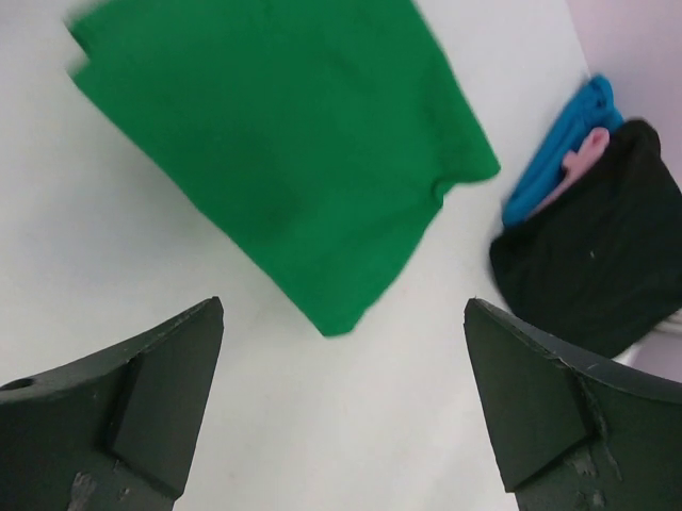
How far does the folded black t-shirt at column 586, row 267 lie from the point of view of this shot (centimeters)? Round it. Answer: 40
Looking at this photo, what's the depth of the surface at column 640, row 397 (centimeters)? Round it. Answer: 6
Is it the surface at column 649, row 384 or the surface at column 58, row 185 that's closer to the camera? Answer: surface at column 649, row 384
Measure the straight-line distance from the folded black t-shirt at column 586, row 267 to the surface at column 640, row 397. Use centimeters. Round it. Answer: 39
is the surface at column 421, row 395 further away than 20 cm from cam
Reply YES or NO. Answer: YES
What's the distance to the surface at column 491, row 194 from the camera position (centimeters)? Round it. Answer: 43
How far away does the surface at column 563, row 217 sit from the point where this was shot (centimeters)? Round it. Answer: 39
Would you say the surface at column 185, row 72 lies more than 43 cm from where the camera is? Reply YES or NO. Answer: NO
